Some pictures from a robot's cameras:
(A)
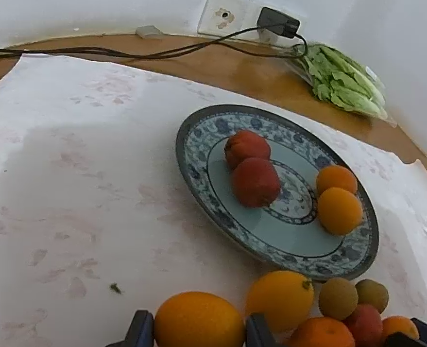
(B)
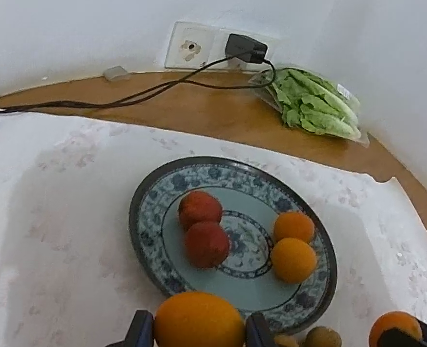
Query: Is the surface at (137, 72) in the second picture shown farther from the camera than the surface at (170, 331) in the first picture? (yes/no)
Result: Yes
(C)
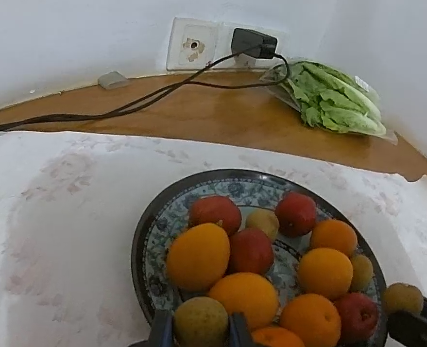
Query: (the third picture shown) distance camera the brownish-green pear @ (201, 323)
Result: ~0.100 meters
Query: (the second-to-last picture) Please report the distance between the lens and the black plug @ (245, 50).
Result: ~0.500 meters
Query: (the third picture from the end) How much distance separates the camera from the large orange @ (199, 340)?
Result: ~0.097 meters
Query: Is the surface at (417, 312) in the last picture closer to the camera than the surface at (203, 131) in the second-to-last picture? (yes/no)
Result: Yes
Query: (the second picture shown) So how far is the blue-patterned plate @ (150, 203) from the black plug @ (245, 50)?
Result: ~0.383 meters
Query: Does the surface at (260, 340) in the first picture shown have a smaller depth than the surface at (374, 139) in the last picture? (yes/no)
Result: Yes
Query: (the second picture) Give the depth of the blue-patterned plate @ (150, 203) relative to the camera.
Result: ~0.225 meters
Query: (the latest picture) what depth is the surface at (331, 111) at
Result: ~0.422 meters
